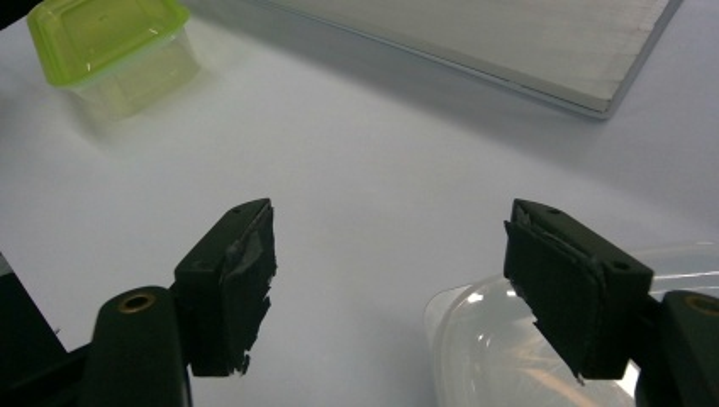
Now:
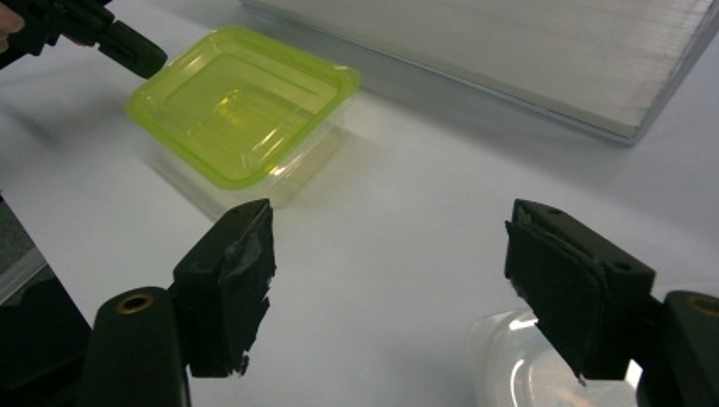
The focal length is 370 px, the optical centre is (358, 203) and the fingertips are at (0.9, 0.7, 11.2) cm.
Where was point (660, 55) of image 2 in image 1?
[633, 28]
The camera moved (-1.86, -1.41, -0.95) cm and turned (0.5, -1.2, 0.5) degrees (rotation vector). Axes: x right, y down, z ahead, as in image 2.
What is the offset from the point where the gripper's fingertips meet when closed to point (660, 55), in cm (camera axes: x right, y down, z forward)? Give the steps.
Same point in image 1: (633, 28)
Lens distortion: small
Corrected for the turn = (633, 28) rotated by (-0.5, 1.2, -0.5) degrees = (642, 27)
Shift in y = 27 - 55 = -28 px
Pixels from centre = 27 - 203 = -176 px
Depth = (focal length * move down - pixels from centre * move ahead) / shift = (370 * (-1.41) - (-176) * (-0.95)) / (-28) = (-521.7 - 167.2) / (-28) = -688.9 / (-28) = 24.6 cm
Right of the camera ≈ 20.3 cm
Down from the camera ≈ -10.0 cm
Offset = (right, down, depth) - fingertips = (20.3, -10.0, 24.6) - (0.9, 0.7, 11.2) = (19.4, -10.7, 13.4) cm
If I closed now, would that point be between the fingertips? no
